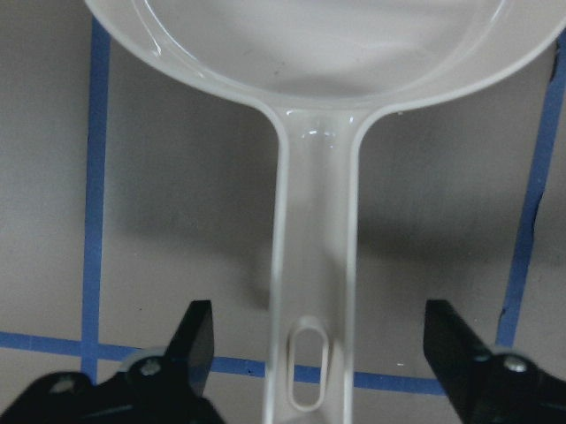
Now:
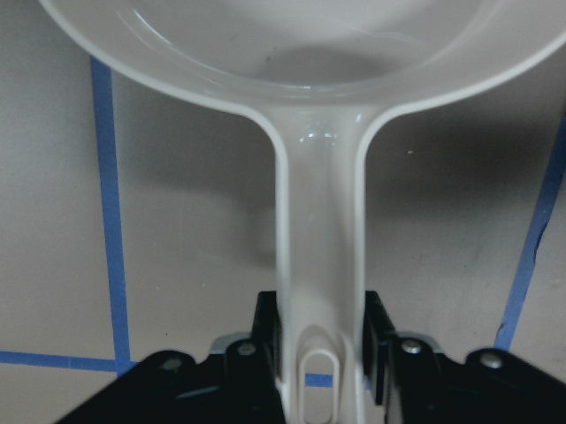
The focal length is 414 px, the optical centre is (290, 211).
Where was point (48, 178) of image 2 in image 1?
[35, 131]
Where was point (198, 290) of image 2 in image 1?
[178, 259]
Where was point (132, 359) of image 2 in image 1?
[99, 341]
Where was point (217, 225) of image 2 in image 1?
[203, 186]
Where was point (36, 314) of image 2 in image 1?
[2, 282]
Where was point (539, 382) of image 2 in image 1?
on the gripper
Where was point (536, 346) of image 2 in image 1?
[542, 338]
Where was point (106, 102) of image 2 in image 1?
[102, 55]
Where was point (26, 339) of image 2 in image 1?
out of view
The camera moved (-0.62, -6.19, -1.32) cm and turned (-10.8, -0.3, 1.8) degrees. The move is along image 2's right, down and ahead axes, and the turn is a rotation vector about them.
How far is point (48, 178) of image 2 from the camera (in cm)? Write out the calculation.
Match in image 1: (35, 131)
Lens distortion: small
Without the rotation = (35, 131) rotated by (10.8, 0.3, -1.8) degrees = (20, 55)
Shift in y = 55 - 178 = -123 px
Pixels from centre = 55 - 211 = -156 px
Depth = (focal length × move down - pixels from centre × move ahead) / shift = (414 × (-6.19) - (-156) × (-1.32)) / (-123) = (-2562.66 - 205.92) / (-123) = -2768.58 / (-123) = 22.5 cm
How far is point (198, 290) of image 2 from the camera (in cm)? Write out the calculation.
Match in image 1: (178, 259)
Lens distortion: small
Without the rotation = (178, 259) rotated by (10.8, 0.3, -1.8) degrees = (181, 184)
Shift in y = 184 - 290 = -106 px
Pixels from centre = 184 - 211 = -27 px
Depth = (focal length × move down - pixels from centre × move ahead) / shift = (414 × (-6.19) - (-27) × (-1.32)) / (-106) = (-2562.66 - 35.64) / (-106) = -2598.3 / (-106) = 24.5 cm
